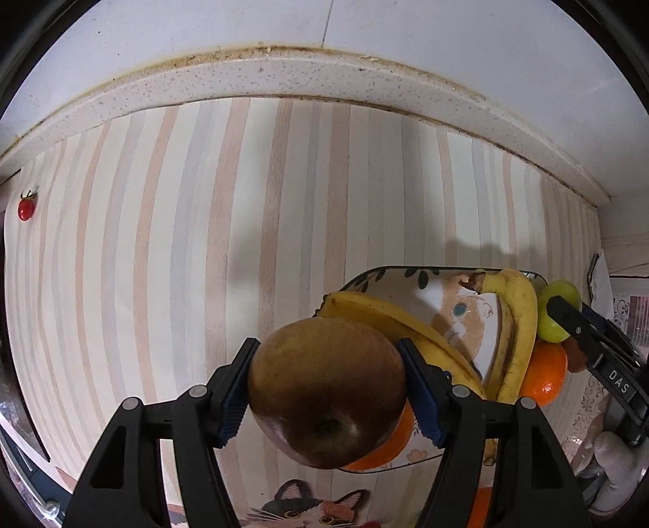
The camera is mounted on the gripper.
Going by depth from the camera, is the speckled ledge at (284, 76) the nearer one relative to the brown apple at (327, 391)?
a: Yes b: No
b
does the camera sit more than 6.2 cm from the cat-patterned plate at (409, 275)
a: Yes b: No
a
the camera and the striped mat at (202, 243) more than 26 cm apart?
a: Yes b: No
b
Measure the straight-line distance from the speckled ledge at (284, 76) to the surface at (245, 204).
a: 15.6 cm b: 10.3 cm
b
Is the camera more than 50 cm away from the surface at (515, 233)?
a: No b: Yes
a
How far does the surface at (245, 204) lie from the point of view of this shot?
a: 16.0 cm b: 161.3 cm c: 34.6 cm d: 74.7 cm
a
